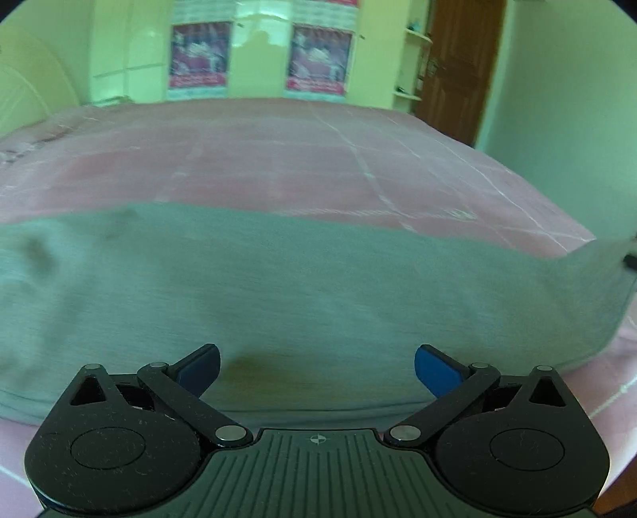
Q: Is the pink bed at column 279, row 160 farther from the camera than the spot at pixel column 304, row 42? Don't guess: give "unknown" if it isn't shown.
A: no
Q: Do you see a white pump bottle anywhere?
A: no
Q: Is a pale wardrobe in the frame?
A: yes
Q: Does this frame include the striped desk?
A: no
